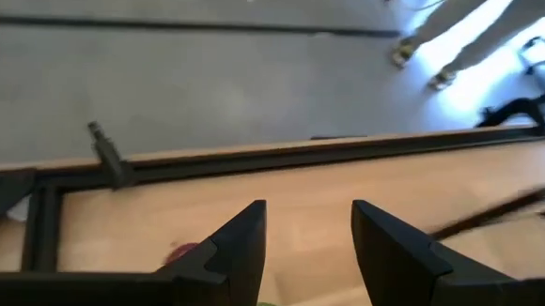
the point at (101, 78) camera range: 1344 millimetres
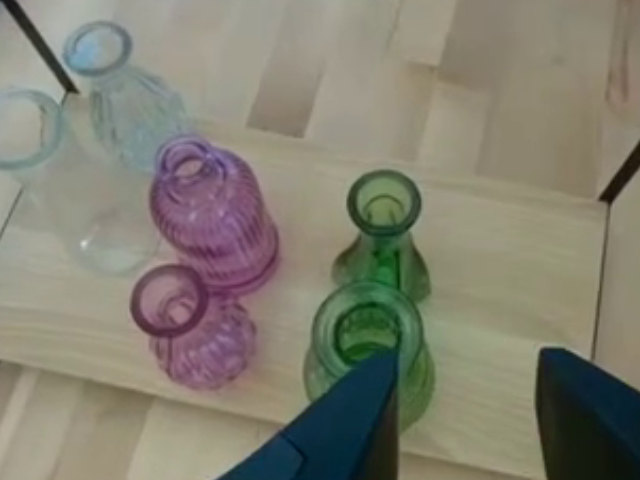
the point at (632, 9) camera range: 591 millimetres
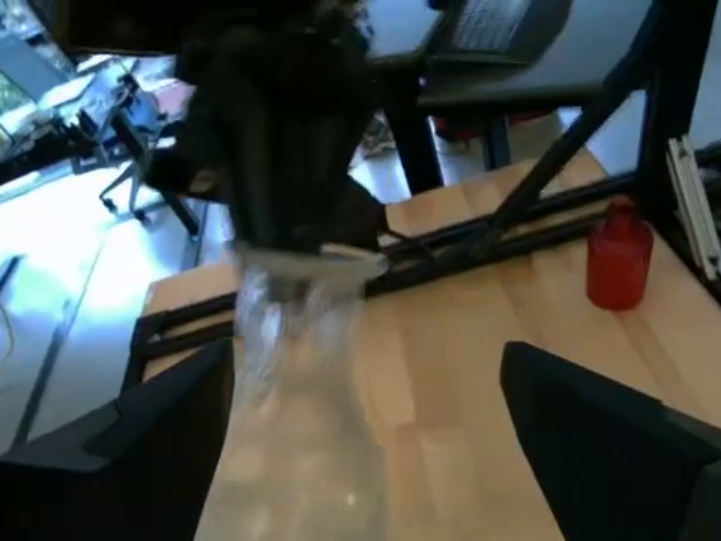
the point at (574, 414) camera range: 83 millimetres
